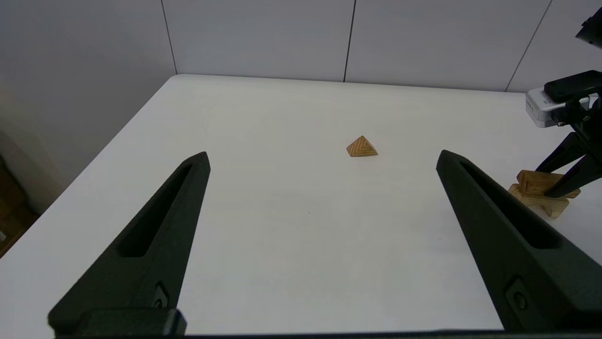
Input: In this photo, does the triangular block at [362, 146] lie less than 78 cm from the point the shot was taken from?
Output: yep
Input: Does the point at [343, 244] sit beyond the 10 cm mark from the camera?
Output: yep
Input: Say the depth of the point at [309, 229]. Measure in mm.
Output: about 368 mm
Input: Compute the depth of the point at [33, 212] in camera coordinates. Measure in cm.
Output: about 103.2 cm
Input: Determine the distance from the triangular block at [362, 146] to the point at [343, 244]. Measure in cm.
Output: about 18.9 cm
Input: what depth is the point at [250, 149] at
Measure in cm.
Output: about 48.9 cm
